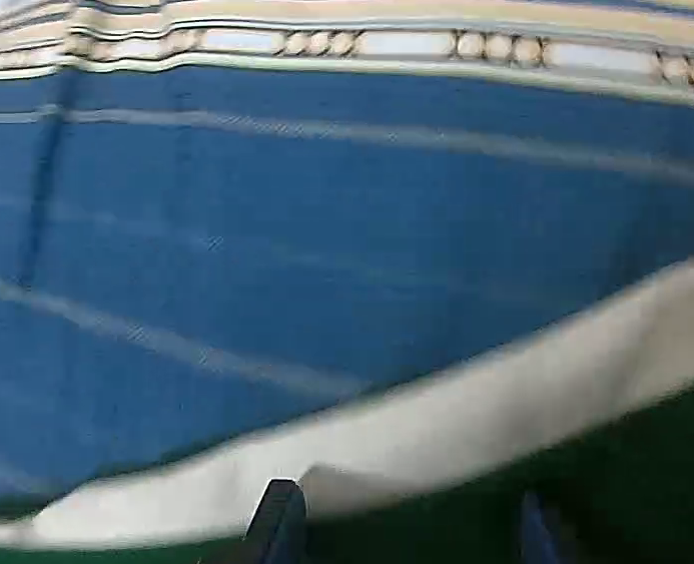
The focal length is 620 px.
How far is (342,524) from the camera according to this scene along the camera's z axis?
0.115m

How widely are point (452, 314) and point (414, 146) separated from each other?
38 mm

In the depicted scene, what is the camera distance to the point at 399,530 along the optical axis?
111 mm

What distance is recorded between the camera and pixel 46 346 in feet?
0.560

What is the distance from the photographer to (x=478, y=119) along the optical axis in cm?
12.7

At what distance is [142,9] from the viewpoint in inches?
6.77

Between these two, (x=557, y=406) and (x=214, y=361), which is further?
(x=214, y=361)

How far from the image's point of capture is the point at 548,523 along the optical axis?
3.63 inches

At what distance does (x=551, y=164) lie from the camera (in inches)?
4.71

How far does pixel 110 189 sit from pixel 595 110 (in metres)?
0.129

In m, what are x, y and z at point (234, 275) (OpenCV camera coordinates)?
(-0.027, -0.002, 0.146)

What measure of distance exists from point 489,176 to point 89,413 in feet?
0.404

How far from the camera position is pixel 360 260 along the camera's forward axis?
13.4cm

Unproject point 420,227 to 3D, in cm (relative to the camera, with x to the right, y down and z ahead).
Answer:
(1.5, -1.1, 12.9)

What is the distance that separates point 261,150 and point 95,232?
0.058 metres

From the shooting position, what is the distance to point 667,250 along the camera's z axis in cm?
10.9

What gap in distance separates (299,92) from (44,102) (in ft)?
0.330

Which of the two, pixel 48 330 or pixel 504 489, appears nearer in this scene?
pixel 504 489

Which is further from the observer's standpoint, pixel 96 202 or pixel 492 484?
pixel 96 202

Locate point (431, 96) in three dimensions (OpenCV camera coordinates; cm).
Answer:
(1.8, -4.1, 13.2)

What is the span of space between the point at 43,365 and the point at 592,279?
15.4 centimetres
